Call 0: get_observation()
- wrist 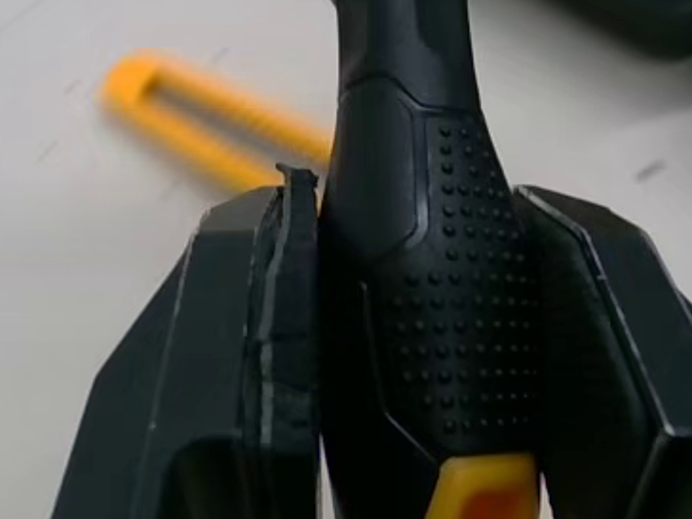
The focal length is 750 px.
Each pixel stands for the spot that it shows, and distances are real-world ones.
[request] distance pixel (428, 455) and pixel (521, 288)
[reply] 20 mm
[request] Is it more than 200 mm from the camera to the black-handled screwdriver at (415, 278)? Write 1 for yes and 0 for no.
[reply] 0
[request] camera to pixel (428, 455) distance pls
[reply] 71 mm
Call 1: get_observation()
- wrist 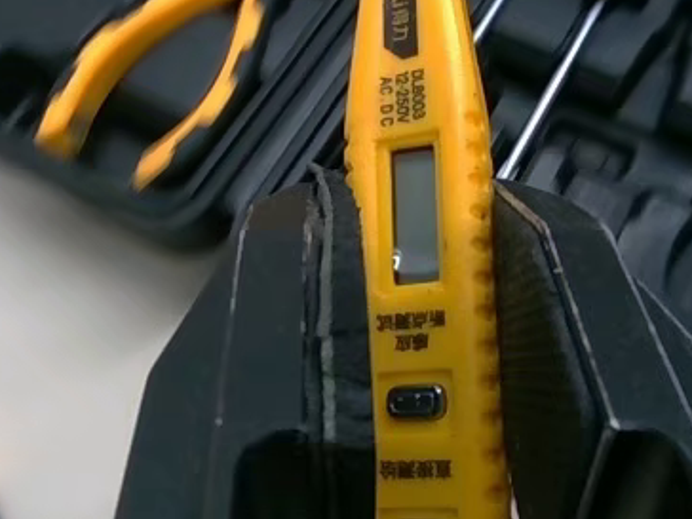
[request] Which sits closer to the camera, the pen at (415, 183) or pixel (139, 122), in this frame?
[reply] the pen at (415, 183)
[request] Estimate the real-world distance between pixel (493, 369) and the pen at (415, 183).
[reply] 24 mm
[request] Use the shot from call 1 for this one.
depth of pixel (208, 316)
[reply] 65 mm
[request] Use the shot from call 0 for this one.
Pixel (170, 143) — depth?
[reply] 268 mm
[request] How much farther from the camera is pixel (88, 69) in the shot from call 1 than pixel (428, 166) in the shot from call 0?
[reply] 135 mm
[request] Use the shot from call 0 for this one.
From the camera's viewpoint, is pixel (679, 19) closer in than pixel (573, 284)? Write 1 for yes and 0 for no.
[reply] 0
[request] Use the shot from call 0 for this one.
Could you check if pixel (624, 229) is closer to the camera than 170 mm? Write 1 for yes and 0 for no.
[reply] 1
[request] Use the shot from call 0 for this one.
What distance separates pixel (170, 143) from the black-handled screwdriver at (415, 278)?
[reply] 210 mm
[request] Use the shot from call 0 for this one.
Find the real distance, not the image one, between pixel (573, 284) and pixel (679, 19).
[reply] 185 mm
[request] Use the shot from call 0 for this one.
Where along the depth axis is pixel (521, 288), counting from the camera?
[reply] 78 mm
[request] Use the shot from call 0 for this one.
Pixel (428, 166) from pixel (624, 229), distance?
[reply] 22 mm
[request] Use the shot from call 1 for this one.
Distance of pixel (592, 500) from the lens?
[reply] 60 mm
